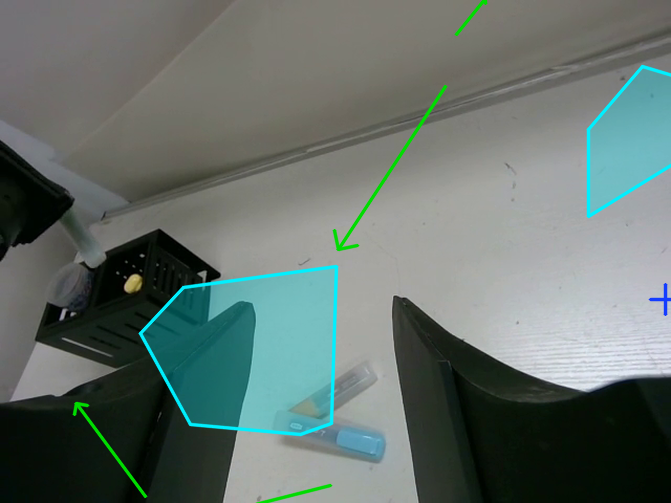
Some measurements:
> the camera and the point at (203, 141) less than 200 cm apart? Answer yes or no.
Yes
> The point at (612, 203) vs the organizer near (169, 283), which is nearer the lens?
The point at (612, 203)
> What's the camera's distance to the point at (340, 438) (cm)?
40.4 cm
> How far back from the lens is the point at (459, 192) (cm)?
52.1 cm
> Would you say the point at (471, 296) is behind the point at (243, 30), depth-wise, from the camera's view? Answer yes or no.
No
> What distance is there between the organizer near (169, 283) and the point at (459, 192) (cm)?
38.4 cm
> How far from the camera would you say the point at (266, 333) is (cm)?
53.5 cm
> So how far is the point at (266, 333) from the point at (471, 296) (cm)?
25.8 cm
